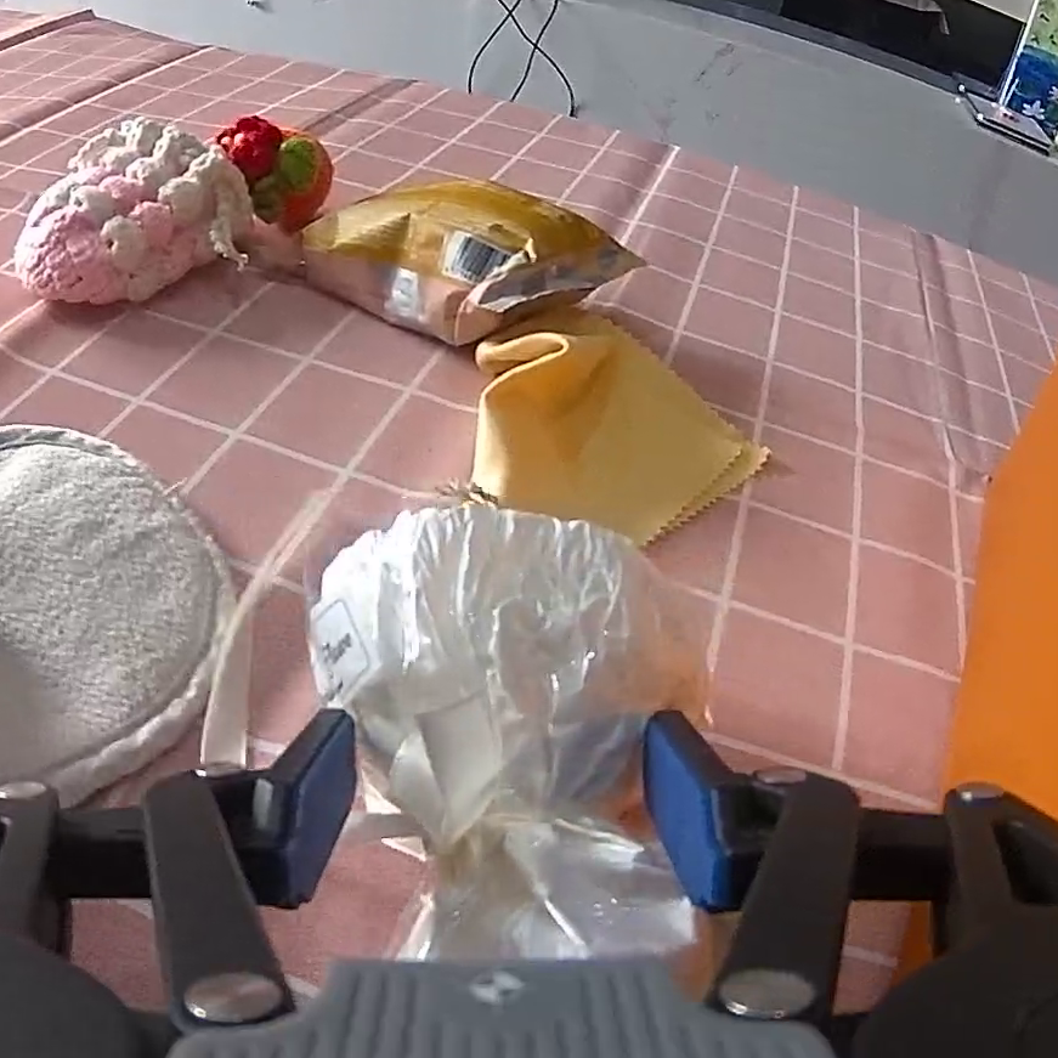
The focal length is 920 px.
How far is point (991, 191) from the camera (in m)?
1.25
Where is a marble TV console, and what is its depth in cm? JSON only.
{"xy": [810, 108], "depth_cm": 129.2}
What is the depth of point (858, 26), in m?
1.39
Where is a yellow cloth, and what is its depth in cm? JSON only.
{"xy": [588, 426], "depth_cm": 28.6}
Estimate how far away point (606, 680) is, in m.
0.14
